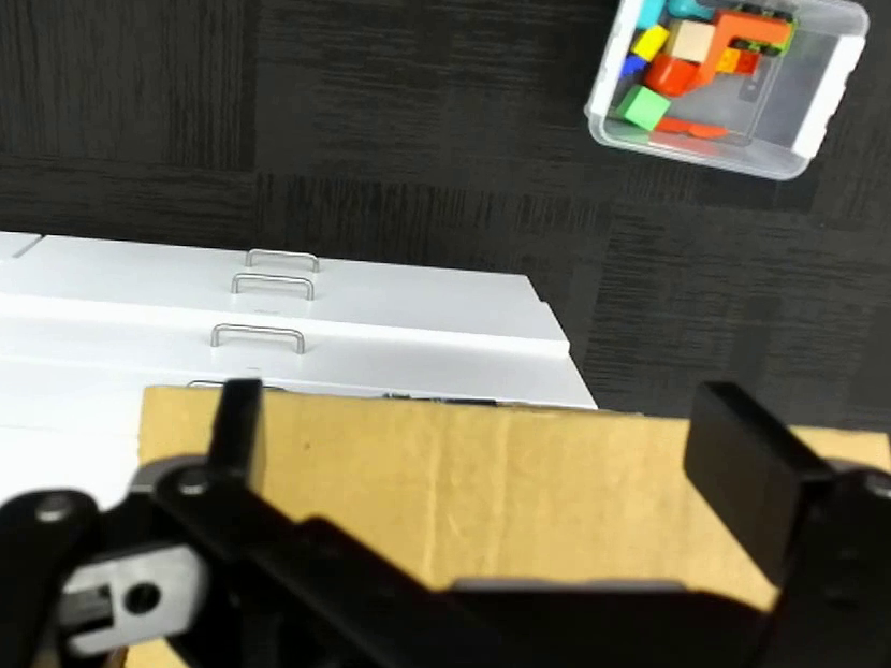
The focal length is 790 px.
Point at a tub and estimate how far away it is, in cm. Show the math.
Position in the image: (832, 97)
Edge pixels: (605, 47), (840, 97)
Apparent size = √((840 - 605)² + (97 - 47)²) = 240 px
Real size ≈ 34.5 cm
Depth = focal length × real size / apparent size = 790 × 34.5 / 240 = 113.6 cm
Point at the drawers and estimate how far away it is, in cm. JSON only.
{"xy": [283, 311], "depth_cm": 103.0}
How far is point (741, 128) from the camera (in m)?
1.250
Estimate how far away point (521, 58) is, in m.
1.242
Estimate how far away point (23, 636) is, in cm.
8.5
